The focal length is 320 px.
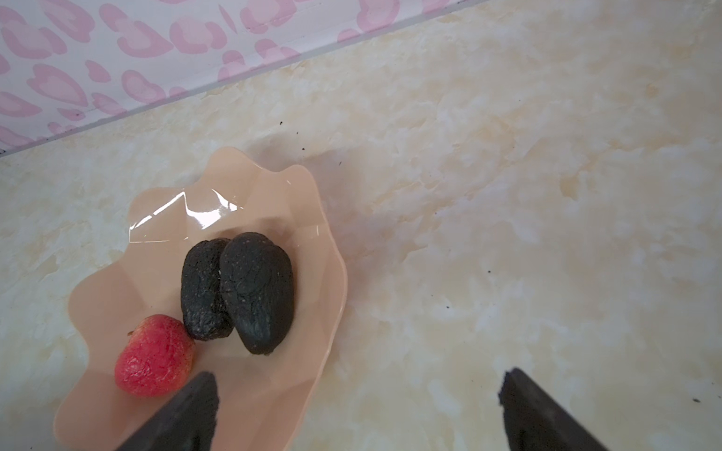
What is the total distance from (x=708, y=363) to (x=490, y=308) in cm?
12.6

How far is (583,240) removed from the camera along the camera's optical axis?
0.808 ft

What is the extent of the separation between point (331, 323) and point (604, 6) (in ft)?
1.300

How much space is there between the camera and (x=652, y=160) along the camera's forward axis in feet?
0.831

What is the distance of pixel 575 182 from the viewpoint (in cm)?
26.3

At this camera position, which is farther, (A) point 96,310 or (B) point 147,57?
(B) point 147,57

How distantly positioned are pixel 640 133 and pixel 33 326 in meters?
0.653

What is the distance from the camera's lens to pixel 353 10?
1.315 feet

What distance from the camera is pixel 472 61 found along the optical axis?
337 mm

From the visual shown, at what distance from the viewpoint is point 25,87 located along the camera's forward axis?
465 mm

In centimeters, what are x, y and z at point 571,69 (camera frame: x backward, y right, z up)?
(-30.1, 20.3, 14.2)

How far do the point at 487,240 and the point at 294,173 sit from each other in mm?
171

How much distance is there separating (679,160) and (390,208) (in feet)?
0.751

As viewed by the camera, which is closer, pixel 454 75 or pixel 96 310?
pixel 96 310

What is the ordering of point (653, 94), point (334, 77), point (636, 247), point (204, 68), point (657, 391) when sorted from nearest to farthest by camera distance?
point (657, 391)
point (636, 247)
point (653, 94)
point (334, 77)
point (204, 68)

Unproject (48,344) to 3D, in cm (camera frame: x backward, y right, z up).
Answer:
(-35.4, -35.0, -12.4)

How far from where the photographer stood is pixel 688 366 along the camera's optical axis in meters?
0.205

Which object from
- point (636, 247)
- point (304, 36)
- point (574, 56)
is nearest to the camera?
point (636, 247)

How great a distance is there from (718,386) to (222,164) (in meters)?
0.390

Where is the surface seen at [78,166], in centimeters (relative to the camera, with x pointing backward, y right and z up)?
(-46.6, -42.9, 8.5)

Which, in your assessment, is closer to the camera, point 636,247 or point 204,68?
point 636,247

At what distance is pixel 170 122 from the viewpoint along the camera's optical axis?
442mm

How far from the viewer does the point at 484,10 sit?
360 mm
